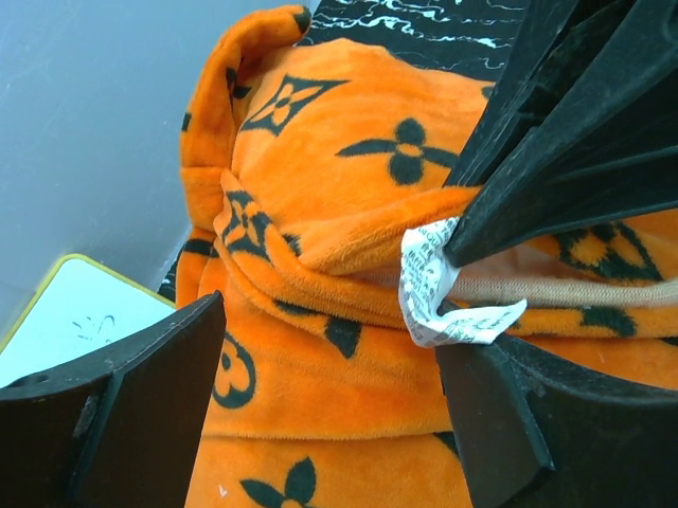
(1) is the spot at x=423, y=475 closer than 100 millimeters to the camera
a. Yes
b. No
Solution: b
(2) Distance from camera to the spot at x=674, y=313: does it exceed 200 millimeters?
a. Yes
b. No
Solution: b
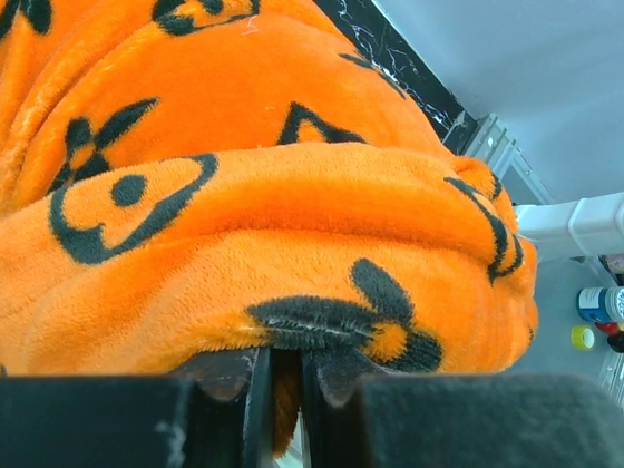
(3) is the spot at x=569, y=88 closer than 300 millimeters to the camera
a. No
b. Yes
Solution: a
(4) Distance from camera to the spot at x=529, y=172: does it exceed 1700 millimeters?
a. Yes
b. No
Solution: b
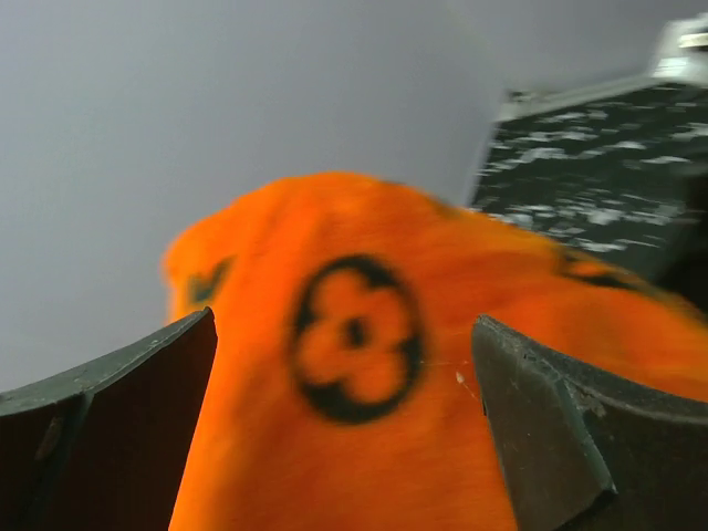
(5) is the spot at x=374, y=82 closer than 1000 millimeters to the camera
a. No
b. Yes
Solution: b
(6) Distance from camera to the spot at x=63, y=230: does it exceed 300 millimeters?
a. Yes
b. No
Solution: a
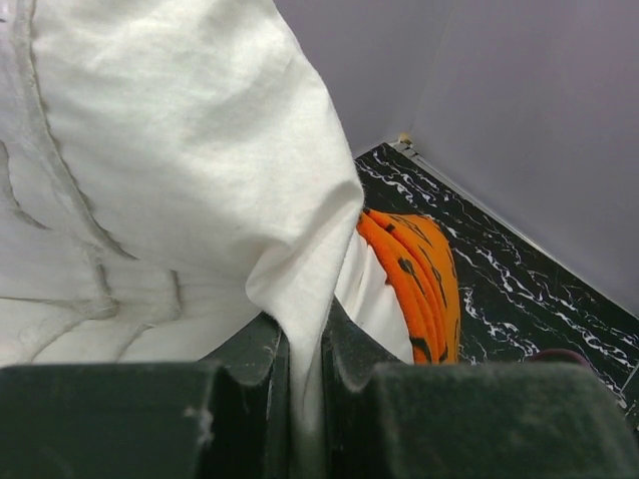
(7) is the spot at x=586, y=136 closer than 400 millimeters to the camera
a. Yes
b. No
Solution: b
(8) Distance from camera to the spot at x=499, y=174: does it exceed 2000 millimeters?
a. Yes
b. No
Solution: b
